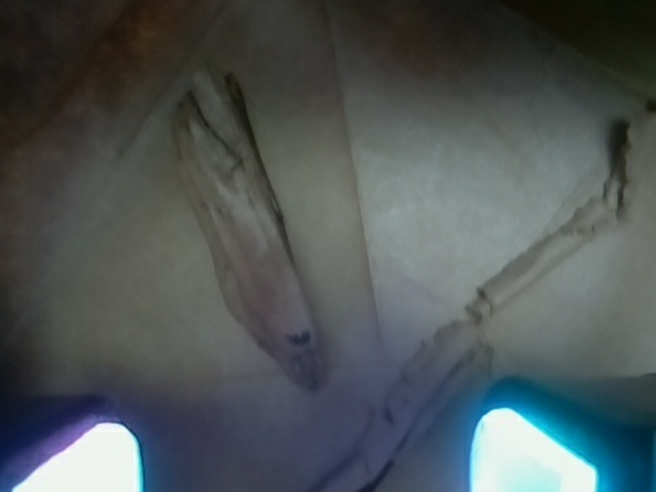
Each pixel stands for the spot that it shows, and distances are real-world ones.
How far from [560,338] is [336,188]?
0.06 m

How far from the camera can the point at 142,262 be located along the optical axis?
9.8 cm

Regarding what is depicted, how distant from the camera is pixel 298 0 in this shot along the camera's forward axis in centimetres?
9.8

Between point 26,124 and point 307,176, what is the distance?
2.47 inches

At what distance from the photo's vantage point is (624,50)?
0.304 feet

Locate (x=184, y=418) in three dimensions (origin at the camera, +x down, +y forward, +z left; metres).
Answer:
(0.039, 0.096, 0.032)

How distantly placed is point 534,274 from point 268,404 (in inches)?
2.47

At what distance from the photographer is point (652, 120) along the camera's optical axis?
0.302 ft

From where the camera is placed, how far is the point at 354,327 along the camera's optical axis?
0.311 ft

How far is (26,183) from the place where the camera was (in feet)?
0.30

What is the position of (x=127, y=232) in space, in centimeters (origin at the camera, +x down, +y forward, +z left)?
(-0.3, 9.8, 4.6)

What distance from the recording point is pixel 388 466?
0.09m

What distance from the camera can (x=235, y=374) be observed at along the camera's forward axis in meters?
0.10

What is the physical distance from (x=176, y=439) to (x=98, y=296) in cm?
3.8

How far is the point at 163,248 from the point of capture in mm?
98

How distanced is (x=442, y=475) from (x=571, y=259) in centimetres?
5.3

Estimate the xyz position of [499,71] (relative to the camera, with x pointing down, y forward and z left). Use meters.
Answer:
(-0.036, 0.095, -0.036)

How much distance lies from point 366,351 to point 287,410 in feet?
0.07
